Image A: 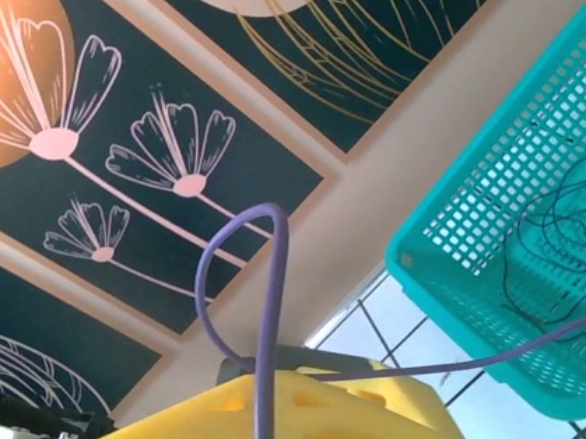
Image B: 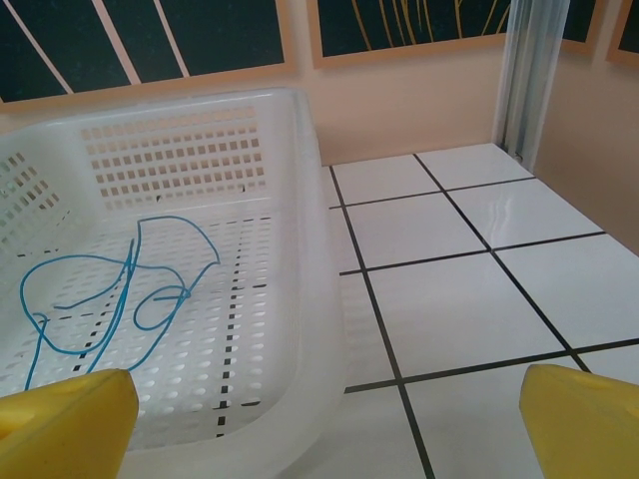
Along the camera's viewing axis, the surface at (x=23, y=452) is 6.2 centimeters out.
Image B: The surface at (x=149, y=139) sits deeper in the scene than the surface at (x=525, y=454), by 17.3 centimeters.
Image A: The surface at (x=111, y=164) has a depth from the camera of 66.4 centimeters.
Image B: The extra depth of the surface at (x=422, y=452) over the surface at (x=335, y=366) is 7.8 centimeters.
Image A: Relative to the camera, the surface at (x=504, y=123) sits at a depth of 54.8 centimeters.
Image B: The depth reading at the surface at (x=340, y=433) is 19.8 centimeters.
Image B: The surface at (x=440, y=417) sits 20.0 centimeters from the camera.
